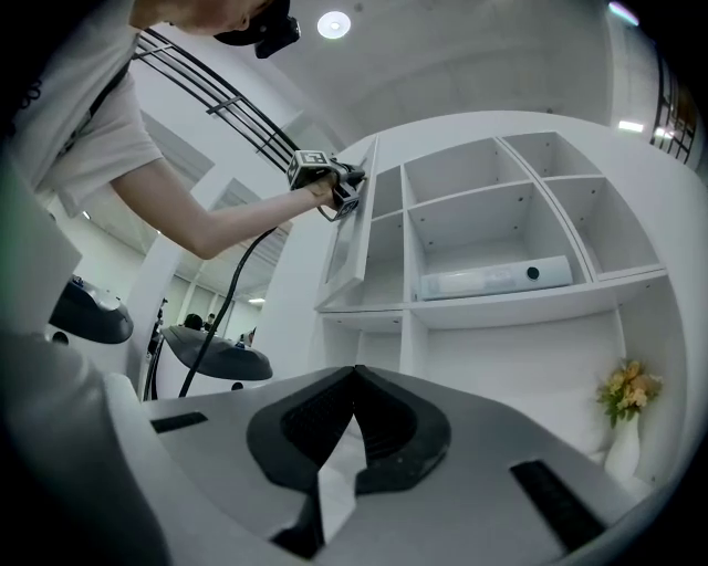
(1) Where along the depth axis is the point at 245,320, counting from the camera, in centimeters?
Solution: About 476.7 centimeters from the camera.
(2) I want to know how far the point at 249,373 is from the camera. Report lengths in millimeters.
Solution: Somewhere near 581 millimeters.
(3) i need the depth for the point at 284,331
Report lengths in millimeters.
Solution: Depth: 964 millimeters.
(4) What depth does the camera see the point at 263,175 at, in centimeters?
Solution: It's roughly 141.5 centimeters from the lens.
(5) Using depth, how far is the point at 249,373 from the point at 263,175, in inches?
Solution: I get 69.8 inches.
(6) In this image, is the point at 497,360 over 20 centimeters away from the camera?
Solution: Yes.
